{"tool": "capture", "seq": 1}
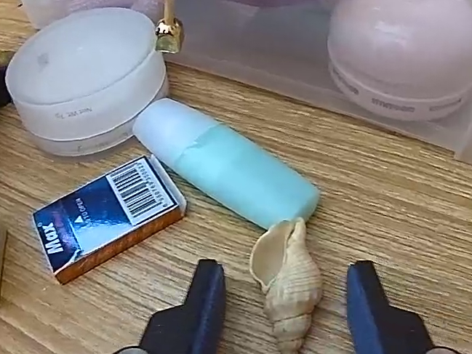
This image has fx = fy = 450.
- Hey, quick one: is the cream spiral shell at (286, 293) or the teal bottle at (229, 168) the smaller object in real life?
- the cream spiral shell
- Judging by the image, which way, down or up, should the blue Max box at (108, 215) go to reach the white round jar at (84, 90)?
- up
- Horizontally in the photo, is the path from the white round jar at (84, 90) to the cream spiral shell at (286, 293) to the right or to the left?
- right
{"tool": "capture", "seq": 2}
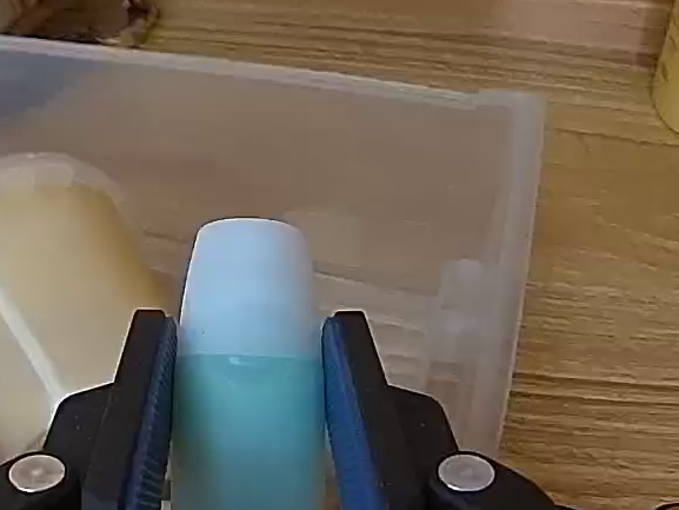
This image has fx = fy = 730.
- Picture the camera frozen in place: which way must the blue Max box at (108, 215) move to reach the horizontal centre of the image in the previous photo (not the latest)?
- right
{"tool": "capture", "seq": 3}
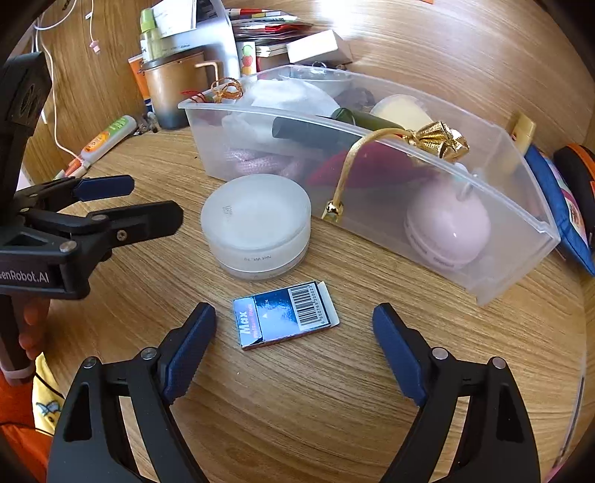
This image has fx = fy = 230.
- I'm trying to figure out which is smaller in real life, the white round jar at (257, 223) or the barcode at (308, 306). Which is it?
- the barcode
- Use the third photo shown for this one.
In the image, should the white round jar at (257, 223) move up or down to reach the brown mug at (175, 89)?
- up
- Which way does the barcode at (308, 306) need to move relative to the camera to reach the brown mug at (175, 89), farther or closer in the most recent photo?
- farther
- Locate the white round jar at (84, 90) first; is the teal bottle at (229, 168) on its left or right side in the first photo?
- right
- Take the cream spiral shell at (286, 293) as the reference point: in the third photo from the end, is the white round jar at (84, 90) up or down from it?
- up
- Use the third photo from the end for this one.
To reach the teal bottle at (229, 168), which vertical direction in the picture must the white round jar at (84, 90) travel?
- down
